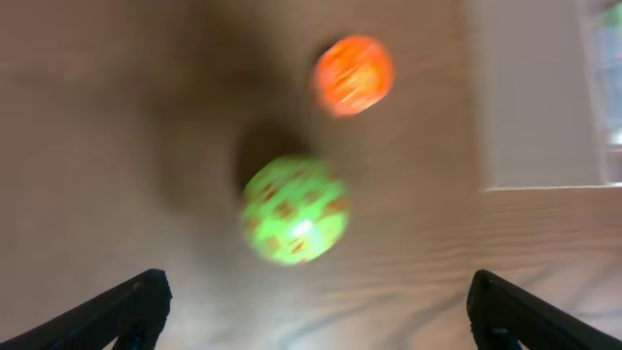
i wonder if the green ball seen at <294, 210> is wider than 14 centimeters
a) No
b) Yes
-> a
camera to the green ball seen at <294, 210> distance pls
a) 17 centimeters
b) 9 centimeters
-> a
